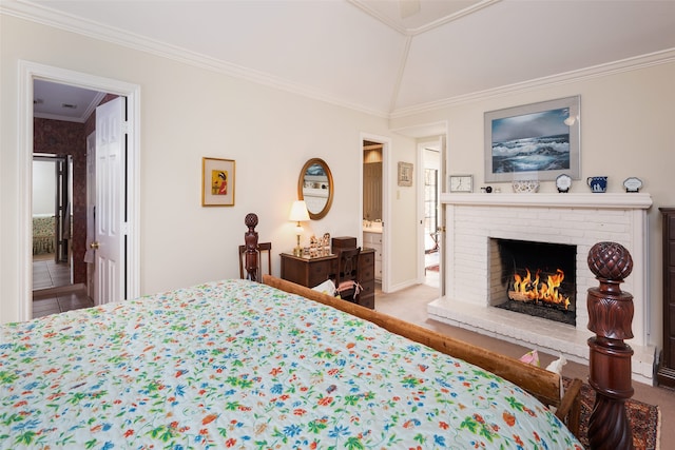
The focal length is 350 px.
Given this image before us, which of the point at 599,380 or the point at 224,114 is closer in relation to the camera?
the point at 599,380

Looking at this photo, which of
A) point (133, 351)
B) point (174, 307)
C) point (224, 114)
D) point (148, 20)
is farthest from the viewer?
point (224, 114)

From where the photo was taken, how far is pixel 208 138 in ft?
10.6

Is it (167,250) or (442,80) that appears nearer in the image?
(167,250)

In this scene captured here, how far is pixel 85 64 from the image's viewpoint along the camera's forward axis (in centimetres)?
258

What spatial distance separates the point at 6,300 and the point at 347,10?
11.4ft

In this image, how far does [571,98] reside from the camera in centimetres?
348

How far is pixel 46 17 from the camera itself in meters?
2.40

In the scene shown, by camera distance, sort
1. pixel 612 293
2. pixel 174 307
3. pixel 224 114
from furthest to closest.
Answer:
pixel 224 114, pixel 174 307, pixel 612 293

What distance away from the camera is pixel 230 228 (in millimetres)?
3436

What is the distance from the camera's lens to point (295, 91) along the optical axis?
3.91m

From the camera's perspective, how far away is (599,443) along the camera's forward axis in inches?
40.1

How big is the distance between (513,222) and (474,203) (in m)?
0.47

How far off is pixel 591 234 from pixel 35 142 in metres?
6.99

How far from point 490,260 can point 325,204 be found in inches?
81.8

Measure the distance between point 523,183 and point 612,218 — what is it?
84 cm

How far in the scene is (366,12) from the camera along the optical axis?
3240 millimetres

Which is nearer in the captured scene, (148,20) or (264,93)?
(148,20)

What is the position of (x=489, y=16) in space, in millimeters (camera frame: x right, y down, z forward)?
(1382, -1894, 3164)

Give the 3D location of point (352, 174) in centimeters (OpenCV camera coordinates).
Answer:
(20, -68, 468)

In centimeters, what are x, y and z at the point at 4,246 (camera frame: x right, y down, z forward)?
(-222, 14, 232)

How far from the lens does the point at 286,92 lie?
151 inches

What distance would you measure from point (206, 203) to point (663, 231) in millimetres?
3789
